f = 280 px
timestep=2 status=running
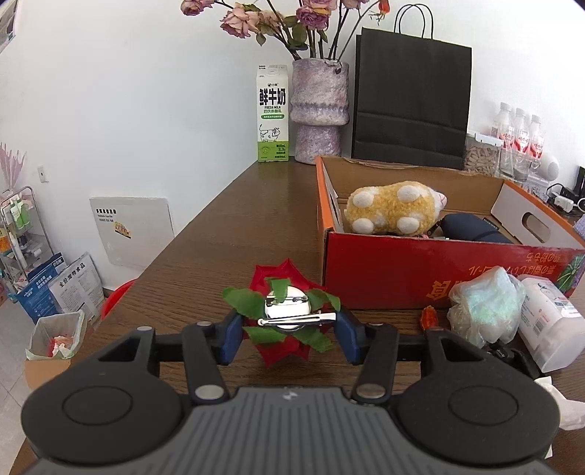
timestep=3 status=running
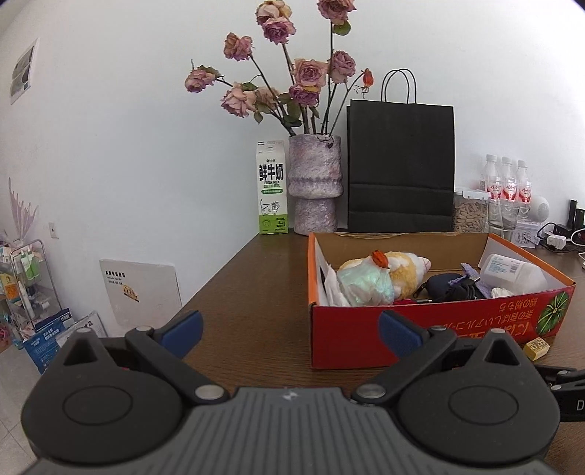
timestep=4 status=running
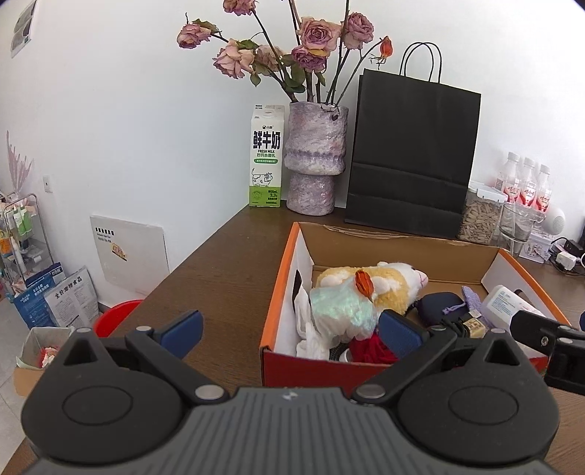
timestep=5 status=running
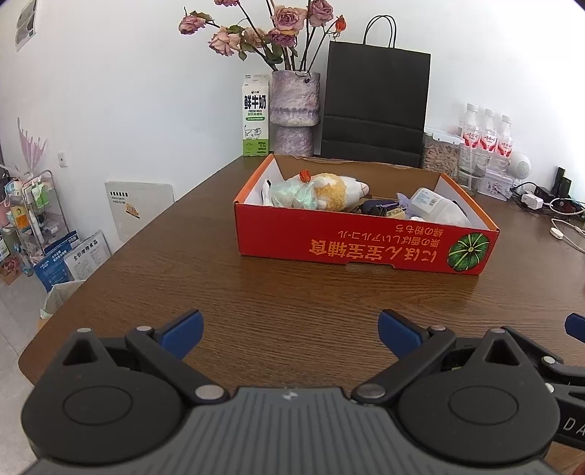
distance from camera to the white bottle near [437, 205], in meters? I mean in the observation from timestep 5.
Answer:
It's about 0.310m away.
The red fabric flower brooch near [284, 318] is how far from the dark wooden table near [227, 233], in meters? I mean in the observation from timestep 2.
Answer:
It's about 0.213m.
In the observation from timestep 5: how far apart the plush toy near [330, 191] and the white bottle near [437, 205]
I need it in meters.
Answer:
approx 0.145m
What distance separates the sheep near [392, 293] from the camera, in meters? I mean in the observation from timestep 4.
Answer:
About 0.244m.
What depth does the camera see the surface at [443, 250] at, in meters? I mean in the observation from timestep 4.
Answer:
It's 0.354m away.
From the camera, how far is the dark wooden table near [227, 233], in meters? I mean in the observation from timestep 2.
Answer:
I'd say 0.327m.
